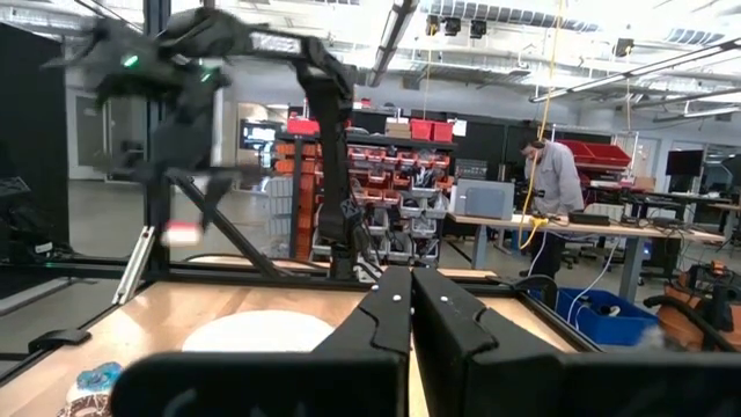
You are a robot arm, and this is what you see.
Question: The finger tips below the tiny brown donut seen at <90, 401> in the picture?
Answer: no

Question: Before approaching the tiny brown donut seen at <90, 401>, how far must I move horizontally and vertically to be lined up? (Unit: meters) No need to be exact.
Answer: left by 0.28m; down by 0.24m

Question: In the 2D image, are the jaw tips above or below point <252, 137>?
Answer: below

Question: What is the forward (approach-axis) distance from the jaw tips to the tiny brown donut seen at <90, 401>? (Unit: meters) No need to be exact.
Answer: 0.17m

